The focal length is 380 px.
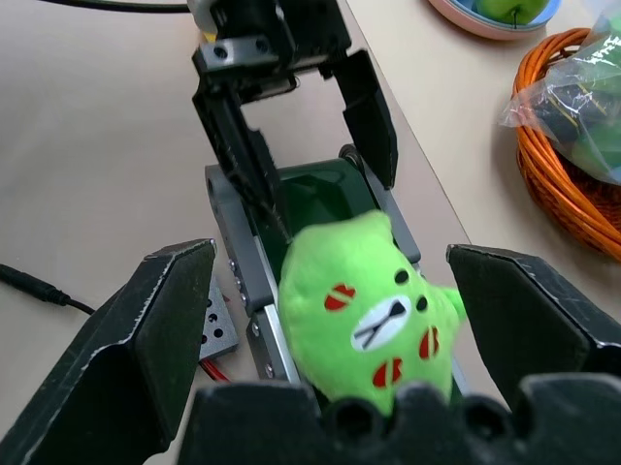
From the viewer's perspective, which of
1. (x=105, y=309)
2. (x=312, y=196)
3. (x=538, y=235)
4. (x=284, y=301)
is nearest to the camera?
(x=105, y=309)

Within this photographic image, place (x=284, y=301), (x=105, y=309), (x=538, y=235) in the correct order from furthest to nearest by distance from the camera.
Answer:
(x=538, y=235)
(x=284, y=301)
(x=105, y=309)

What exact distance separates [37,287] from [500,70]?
507 millimetres

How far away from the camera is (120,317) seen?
61 mm

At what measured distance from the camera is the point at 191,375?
0.083m

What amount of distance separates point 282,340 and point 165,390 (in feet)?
0.463

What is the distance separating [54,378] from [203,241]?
4.8cm

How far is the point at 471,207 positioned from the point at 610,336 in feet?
1.046

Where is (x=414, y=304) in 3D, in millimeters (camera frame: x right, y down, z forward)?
(49, 33, 172)

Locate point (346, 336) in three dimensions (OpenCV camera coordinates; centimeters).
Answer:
(1.8, 4.7, 17.1)

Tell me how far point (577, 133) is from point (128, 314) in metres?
0.367

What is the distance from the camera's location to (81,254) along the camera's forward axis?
255mm

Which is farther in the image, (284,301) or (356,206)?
(356,206)

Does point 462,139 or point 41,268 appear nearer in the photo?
point 41,268

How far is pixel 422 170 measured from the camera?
0.362 meters

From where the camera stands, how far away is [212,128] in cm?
17.6

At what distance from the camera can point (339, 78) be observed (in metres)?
0.228

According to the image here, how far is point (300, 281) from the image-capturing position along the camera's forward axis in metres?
0.183

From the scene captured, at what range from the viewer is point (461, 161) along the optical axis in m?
0.378

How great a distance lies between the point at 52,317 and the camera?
0.775 feet

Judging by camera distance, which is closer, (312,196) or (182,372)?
(182,372)

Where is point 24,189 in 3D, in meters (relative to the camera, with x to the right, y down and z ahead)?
(-0.197, -0.030, 0.264)

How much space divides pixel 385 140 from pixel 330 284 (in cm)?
10.1
